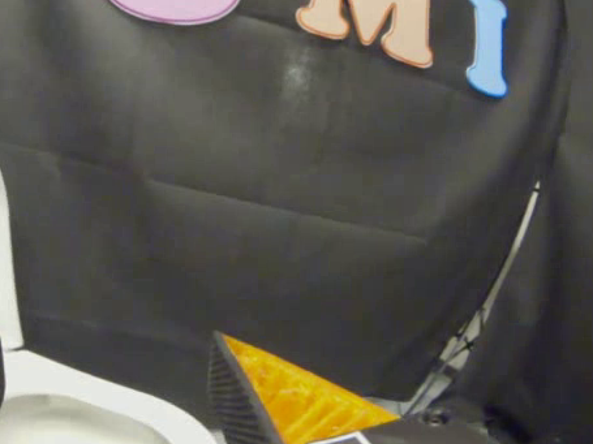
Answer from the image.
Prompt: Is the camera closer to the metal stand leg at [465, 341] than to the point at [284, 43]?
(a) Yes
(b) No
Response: b

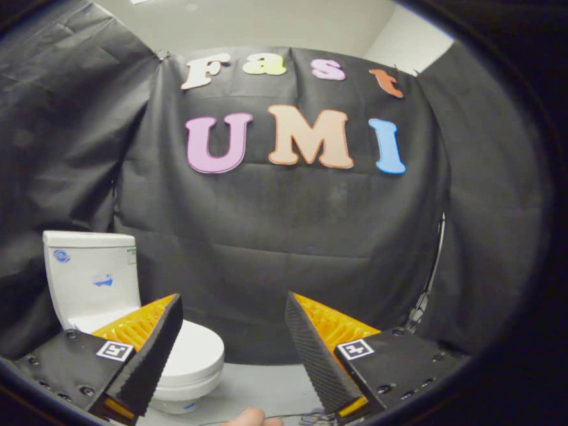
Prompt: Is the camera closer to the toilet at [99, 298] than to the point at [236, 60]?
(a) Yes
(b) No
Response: a

